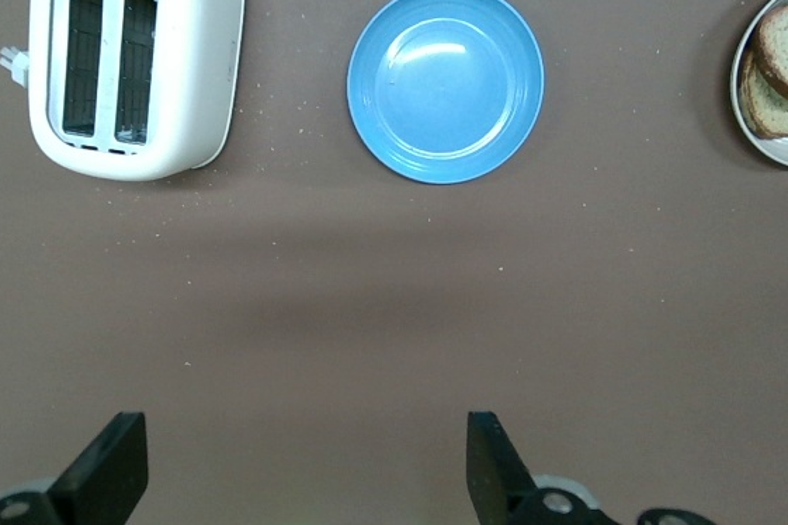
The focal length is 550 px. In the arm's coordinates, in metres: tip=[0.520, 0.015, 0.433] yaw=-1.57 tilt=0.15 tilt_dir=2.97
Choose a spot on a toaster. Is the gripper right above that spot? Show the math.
Toaster: pixel (131, 31)
Spot straight below the gripper: (344, 180)
Offset right in the picture ≈ -0.162 m
Offset up in the picture ≈ 0.145 m
Picture right, in the arm's axes = (cos(yaw), sin(yaw)) = (cos(-1.57), sin(-1.57)) = (0.001, -1.000)
Picture up, in the arm's axes = (-sin(yaw), cos(yaw)) = (1.000, 0.001)
Move = offset right × picture right + offset up × picture up = -0.162 × (0.001, -1.000) + 0.145 × (1.000, 0.001) = (0.145, 0.162) m
Target = tip + move = (0.520, 0.015) + (0.145, 0.162) = (0.665, 0.177) m
Distance to move = √(0.145² + 0.162²) = 0.217 m
Lined up (within 0.02 m)? 0.217 ≥ 0.02, so no
